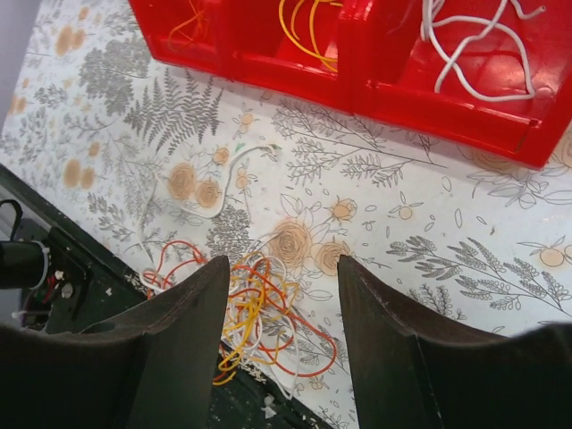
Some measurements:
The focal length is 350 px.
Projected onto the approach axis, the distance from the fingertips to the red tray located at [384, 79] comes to 15 cm.
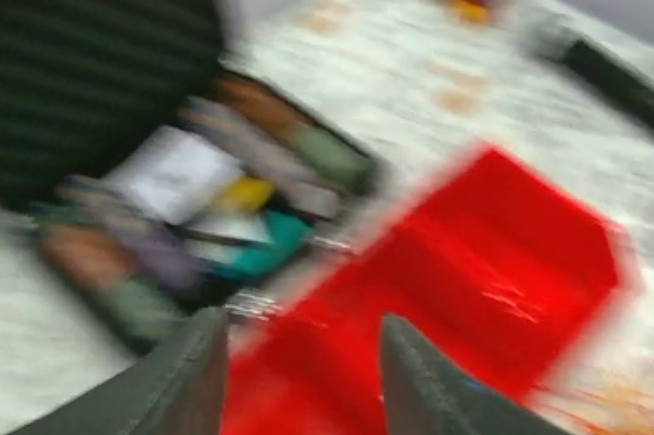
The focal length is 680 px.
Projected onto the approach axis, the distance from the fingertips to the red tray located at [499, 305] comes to 22 cm.
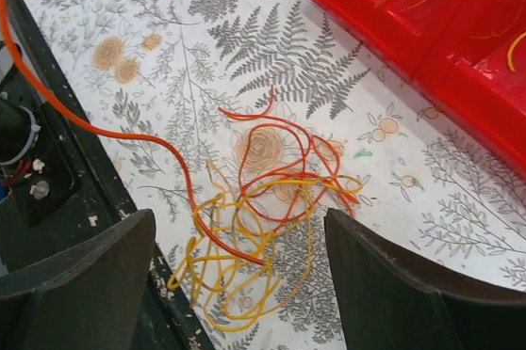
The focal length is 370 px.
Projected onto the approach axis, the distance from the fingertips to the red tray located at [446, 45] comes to 11 cm.
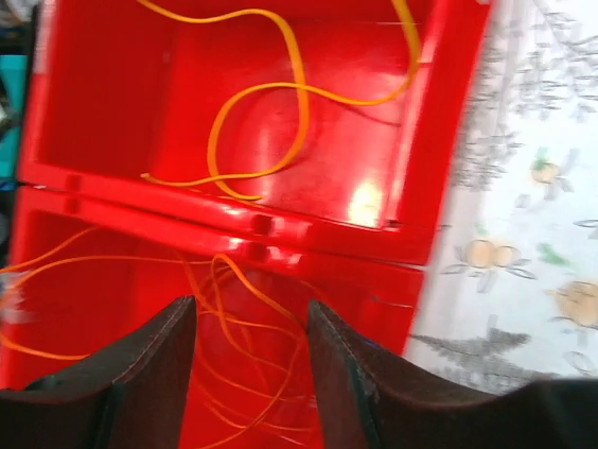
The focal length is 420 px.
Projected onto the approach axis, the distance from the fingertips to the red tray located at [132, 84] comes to 13 cm.
